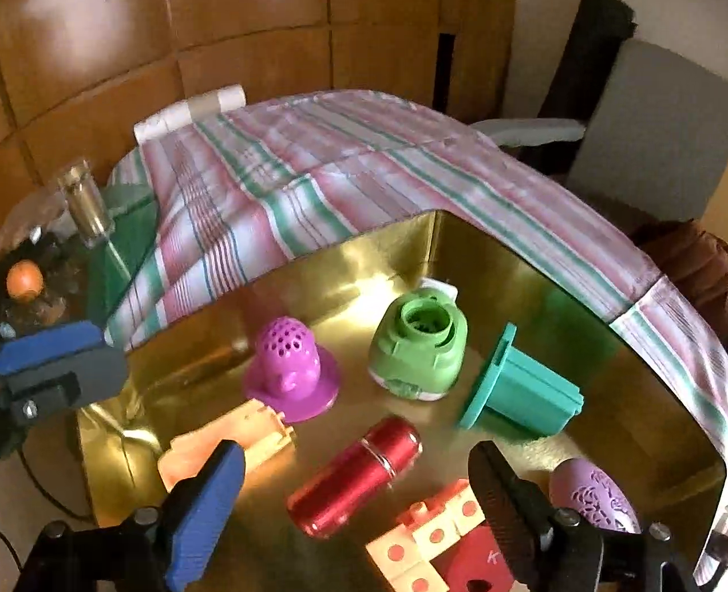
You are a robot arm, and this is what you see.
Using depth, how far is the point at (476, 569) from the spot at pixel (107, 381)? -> 16.9 centimetres
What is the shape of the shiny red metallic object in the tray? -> It is cylindrical with rounded ends.
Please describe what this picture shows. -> A gripper is positioned over a shiny gold-coloured tray holding several small, colourful objects, with a striped cloth, a wooden panelled surface and a grey chair in the background.
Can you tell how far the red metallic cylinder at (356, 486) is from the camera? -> 13.5 centimetres
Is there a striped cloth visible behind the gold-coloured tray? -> Yes, there is.
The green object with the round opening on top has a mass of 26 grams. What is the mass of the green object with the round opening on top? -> 26 grams.
